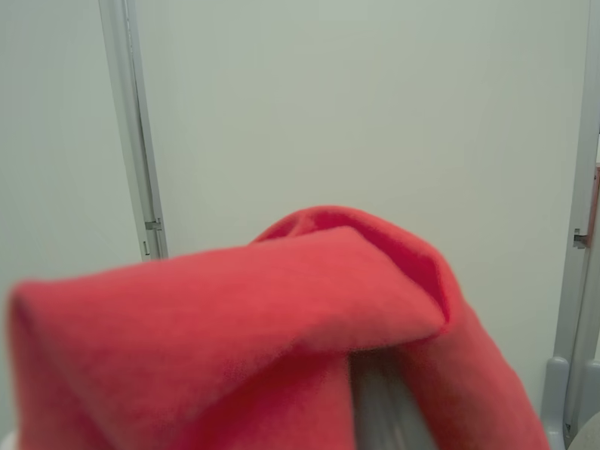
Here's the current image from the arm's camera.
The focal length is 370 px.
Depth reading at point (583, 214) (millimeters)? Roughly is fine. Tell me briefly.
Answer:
635mm or so.
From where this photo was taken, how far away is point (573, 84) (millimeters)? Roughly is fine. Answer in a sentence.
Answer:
It's about 608mm away.
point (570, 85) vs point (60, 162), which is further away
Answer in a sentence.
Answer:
It would be point (60, 162).
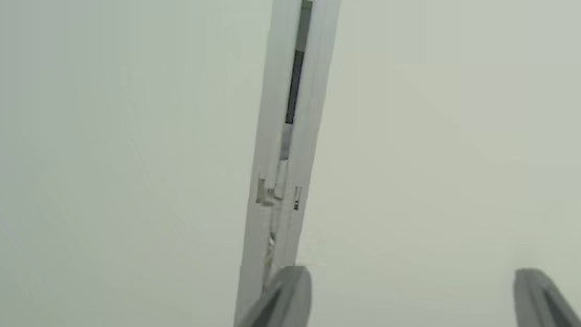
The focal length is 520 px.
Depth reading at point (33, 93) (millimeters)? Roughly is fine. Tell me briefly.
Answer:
710mm or so.
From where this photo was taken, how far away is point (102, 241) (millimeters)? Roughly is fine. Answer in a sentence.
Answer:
It's about 749mm away.
